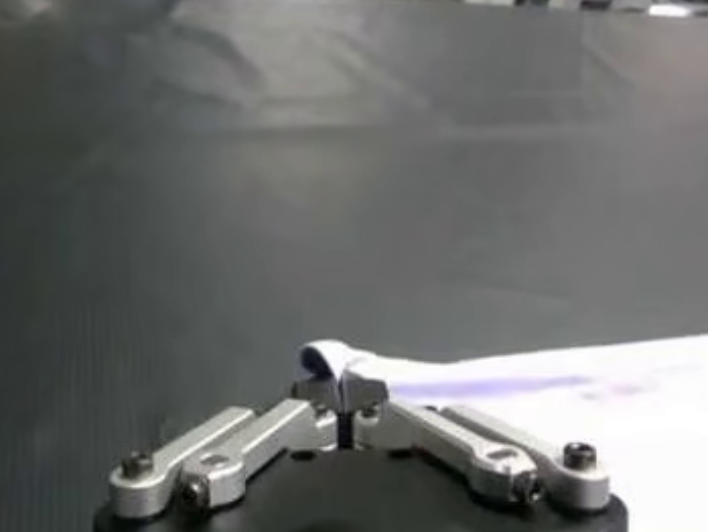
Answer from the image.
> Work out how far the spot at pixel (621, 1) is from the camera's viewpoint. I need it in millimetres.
The depth of the spot at pixel (621, 1) is 2909 mm.
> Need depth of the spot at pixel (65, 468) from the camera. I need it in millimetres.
The depth of the spot at pixel (65, 468) is 208 mm.
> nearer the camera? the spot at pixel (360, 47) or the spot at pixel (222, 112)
Of the spot at pixel (360, 47) and the spot at pixel (222, 112), the lower depth value goes to the spot at pixel (222, 112).
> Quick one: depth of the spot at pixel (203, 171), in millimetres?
The image puts the spot at pixel (203, 171) at a depth of 326 mm.
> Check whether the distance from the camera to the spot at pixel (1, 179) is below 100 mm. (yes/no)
No.
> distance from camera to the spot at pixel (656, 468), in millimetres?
From the look of it, the spot at pixel (656, 468) is 239 mm from the camera.
